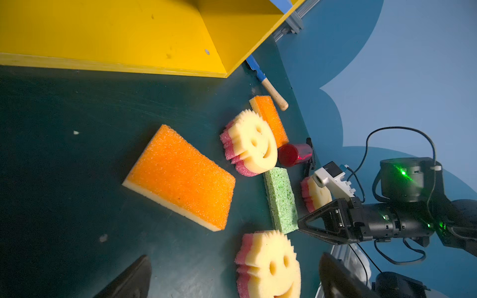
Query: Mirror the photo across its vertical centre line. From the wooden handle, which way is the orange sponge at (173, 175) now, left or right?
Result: right
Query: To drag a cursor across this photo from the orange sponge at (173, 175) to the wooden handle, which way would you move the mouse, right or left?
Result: right
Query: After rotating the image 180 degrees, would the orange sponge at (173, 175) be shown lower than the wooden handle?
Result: no
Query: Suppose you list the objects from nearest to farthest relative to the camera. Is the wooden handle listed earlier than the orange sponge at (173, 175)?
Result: no
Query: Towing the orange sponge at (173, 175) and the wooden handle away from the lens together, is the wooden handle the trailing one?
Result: no
